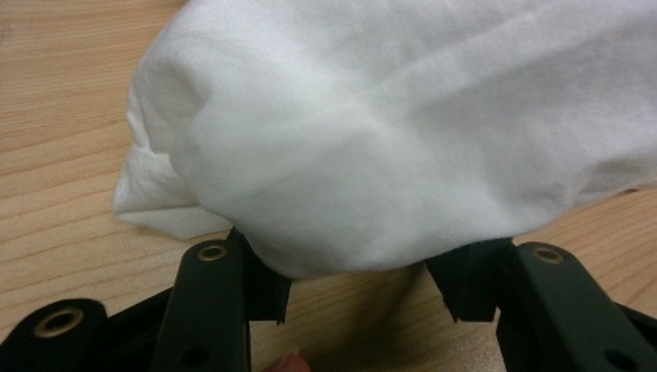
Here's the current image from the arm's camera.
Q: distance between pixel column 442, row 355 and pixel column 302, row 129, in metres? 0.077 m
Measure pixel column 538, row 254 to pixel column 495, row 152, straight line. I need it in metres. 0.024 m
Camera distance of pixel column 538, row 254, in metres? 0.068 m
how far past pixel column 299, row 161 is pixel column 82, row 82, depth-wise
I need it in metres. 0.083 m
From the camera, how far is pixel column 495, row 152, in metres? 0.065 m
Would you say pixel column 302, row 129 sits under 0.037 m away from the camera? Answer yes or no. no
